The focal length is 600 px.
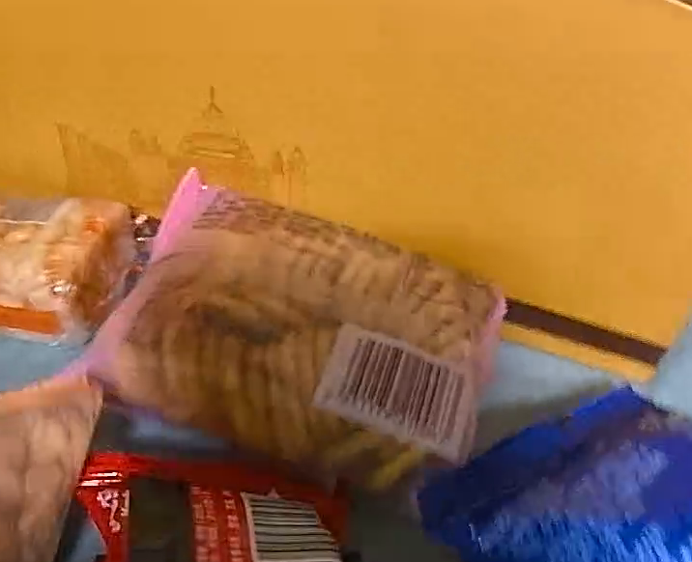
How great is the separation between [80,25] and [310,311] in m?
0.11

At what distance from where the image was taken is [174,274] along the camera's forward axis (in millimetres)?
142

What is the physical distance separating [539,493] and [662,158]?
0.296 ft

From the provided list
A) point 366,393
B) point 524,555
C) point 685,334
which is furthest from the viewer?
point 685,334

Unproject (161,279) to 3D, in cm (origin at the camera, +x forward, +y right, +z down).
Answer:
(14.3, -4.5, -0.1)

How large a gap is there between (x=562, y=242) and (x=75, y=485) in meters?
0.14

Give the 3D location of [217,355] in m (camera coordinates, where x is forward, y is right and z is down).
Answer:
(0.124, -0.027, 0.016)

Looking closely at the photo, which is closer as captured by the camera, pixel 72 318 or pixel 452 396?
pixel 452 396

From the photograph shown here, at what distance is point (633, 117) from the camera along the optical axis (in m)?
0.13

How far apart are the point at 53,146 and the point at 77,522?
0.12 meters

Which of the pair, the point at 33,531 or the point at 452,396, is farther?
the point at 452,396

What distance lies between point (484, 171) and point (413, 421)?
71 mm

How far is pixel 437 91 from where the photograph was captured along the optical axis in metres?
0.14

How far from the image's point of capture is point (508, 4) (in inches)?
4.90

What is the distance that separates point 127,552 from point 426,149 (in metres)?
0.12

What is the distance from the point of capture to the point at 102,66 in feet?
0.52

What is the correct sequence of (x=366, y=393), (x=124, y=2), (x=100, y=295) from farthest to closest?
(x=100, y=295), (x=124, y=2), (x=366, y=393)

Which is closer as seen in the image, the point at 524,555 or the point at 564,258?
the point at 524,555

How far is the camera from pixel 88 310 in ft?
0.54

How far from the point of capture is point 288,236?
5.80 inches

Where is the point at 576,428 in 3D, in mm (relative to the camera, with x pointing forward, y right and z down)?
(128, 54, 31)

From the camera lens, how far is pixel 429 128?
0.15 meters

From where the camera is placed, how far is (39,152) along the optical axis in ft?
0.60
